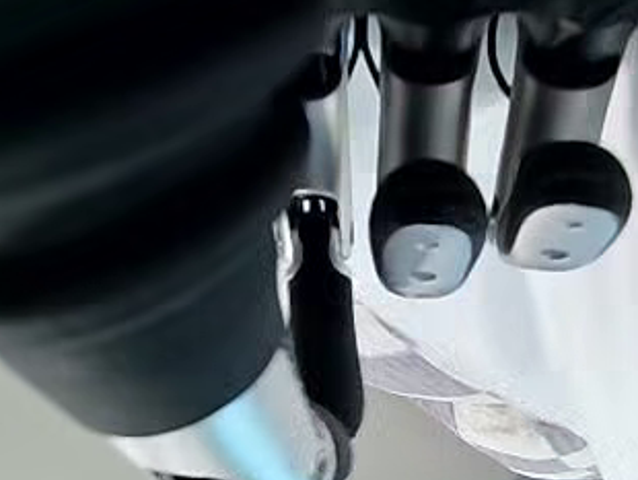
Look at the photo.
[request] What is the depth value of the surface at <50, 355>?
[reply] 68 millimetres.
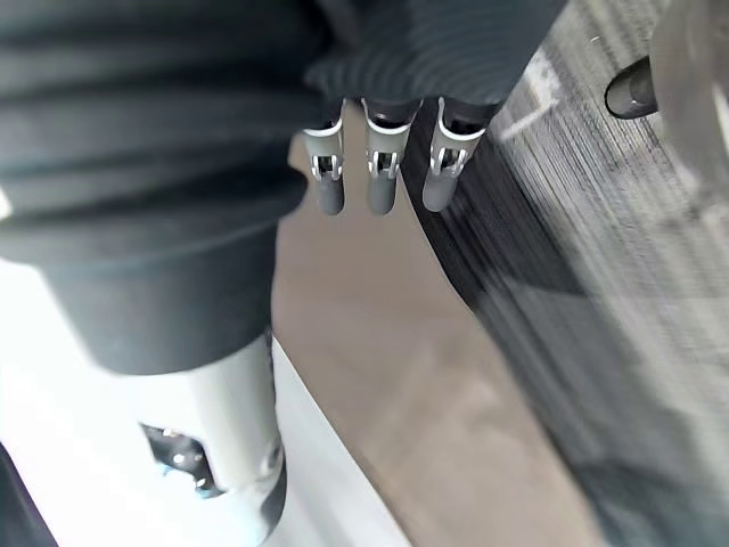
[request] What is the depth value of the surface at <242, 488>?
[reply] 113 millimetres.
